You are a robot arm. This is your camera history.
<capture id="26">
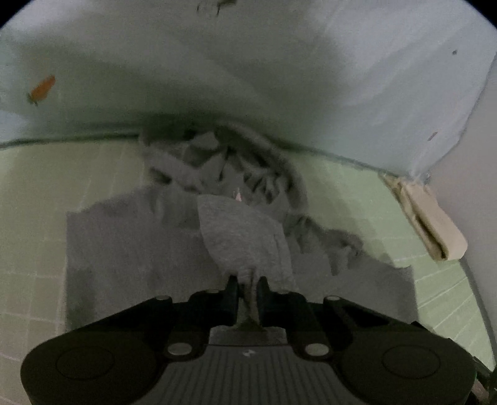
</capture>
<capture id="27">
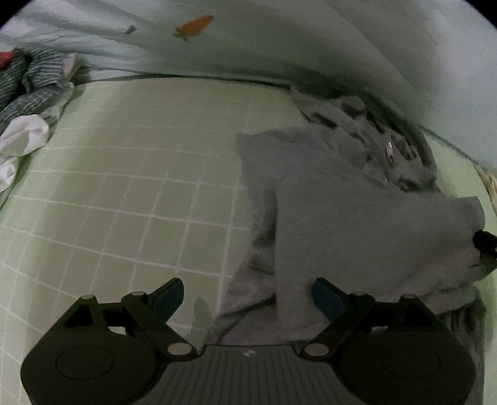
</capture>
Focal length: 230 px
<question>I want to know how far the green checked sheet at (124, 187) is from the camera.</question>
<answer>22.2 cm</answer>
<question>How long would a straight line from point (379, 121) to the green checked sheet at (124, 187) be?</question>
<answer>40.0 cm</answer>
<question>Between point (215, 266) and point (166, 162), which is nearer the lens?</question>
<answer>Point (215, 266)</answer>
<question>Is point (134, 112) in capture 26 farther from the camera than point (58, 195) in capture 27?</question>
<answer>Yes</answer>
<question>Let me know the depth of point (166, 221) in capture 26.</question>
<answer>23.0 cm</answer>
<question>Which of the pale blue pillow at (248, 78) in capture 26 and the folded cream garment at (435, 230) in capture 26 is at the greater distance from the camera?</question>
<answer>The folded cream garment</answer>
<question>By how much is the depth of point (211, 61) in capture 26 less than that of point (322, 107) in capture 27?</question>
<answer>4.9 cm</answer>
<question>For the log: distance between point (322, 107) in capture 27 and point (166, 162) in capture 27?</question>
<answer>23.0 cm</answer>
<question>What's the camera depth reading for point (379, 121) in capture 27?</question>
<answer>32.6 cm</answer>
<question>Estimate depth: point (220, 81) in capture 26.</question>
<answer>27.1 cm</answer>
